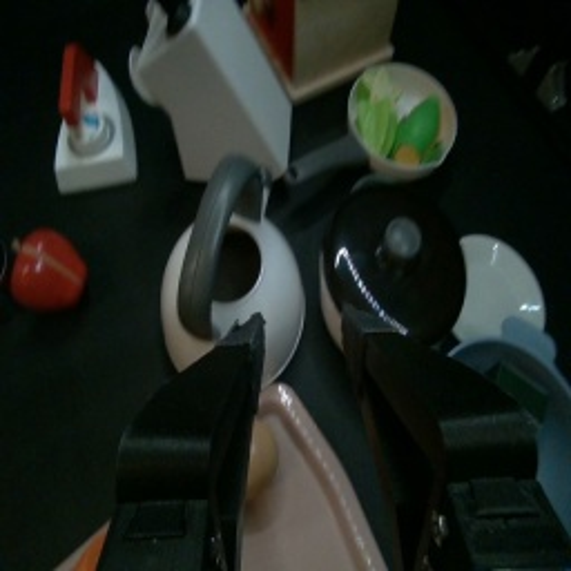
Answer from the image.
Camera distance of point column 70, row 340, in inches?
I'd say 11.8 inches.
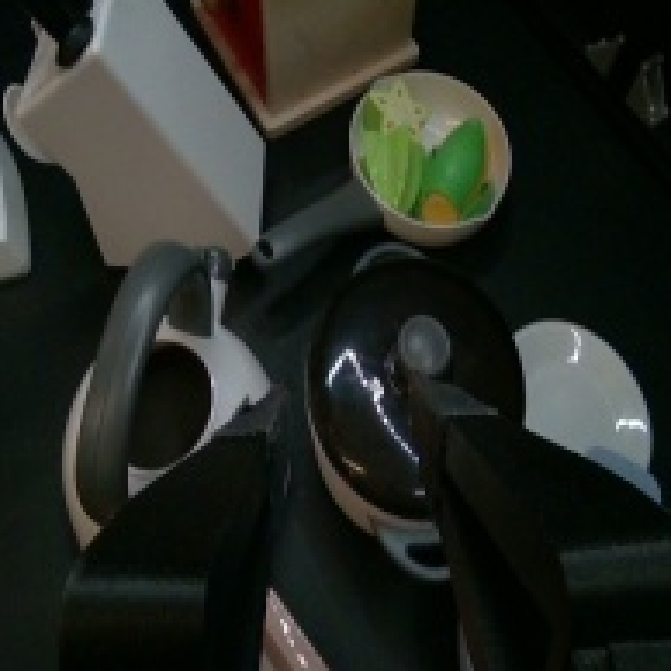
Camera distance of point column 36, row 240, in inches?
I'd say 14.9 inches.
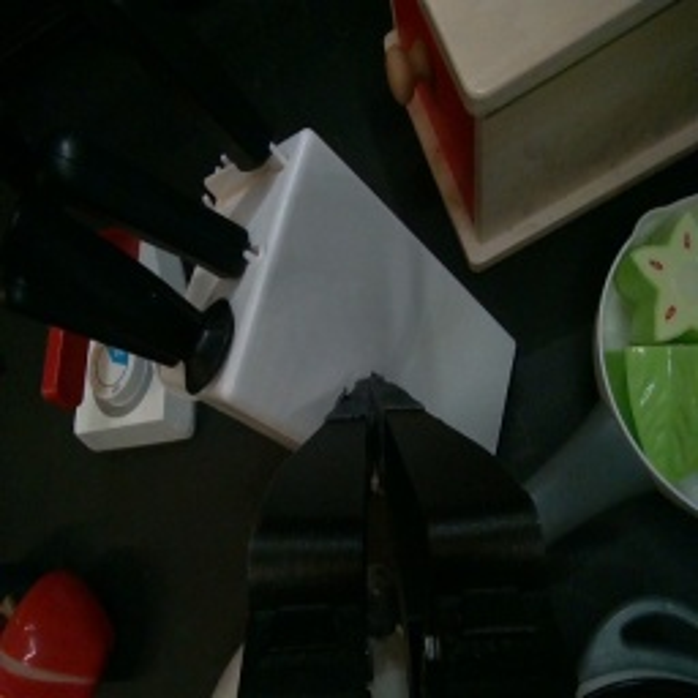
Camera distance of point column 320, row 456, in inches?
I'd say 3.7 inches.
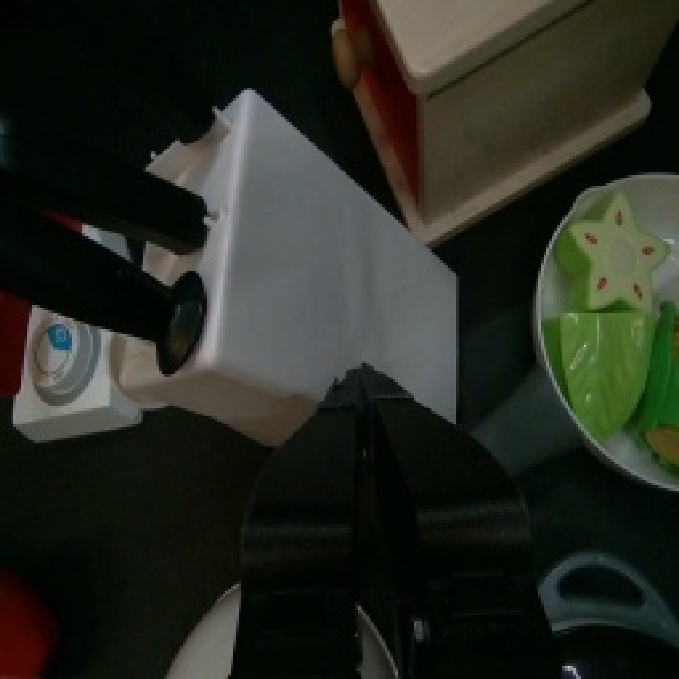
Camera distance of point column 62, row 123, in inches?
I'd say 13.5 inches.
